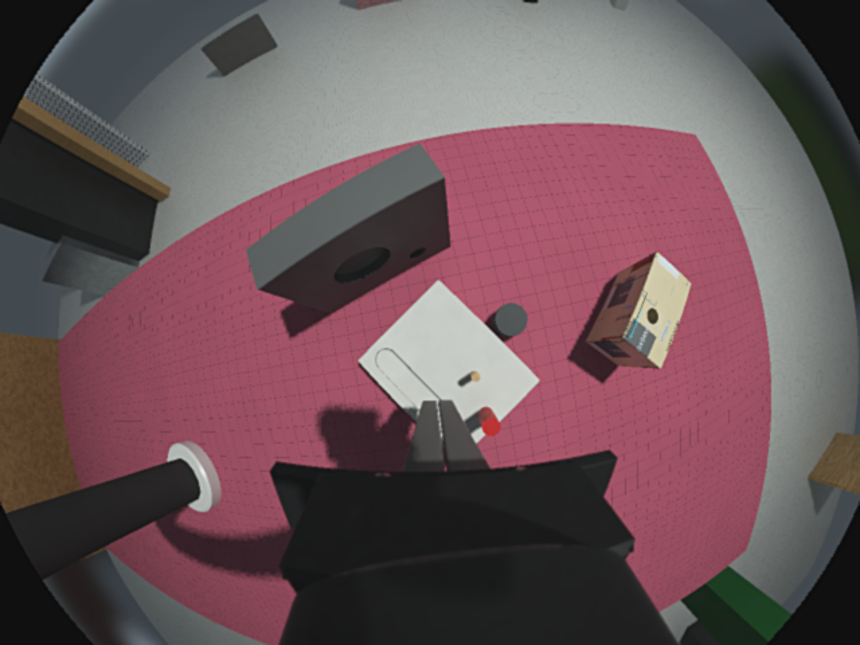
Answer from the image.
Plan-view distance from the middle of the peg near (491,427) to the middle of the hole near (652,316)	134 millimetres
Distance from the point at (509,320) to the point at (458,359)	47 millimetres
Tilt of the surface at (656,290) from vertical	90 degrees
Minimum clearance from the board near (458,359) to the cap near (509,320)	4 millimetres
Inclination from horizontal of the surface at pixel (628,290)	90 degrees
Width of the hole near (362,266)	42 millimetres
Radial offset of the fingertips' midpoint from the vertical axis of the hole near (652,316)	153 millimetres
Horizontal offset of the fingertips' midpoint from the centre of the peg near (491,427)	38 millimetres
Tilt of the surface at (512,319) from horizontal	0 degrees
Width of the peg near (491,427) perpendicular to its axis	12 millimetres
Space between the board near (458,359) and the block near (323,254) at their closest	24 millimetres
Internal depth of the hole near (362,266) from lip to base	8 millimetres
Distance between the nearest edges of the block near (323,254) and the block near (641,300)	139 millimetres
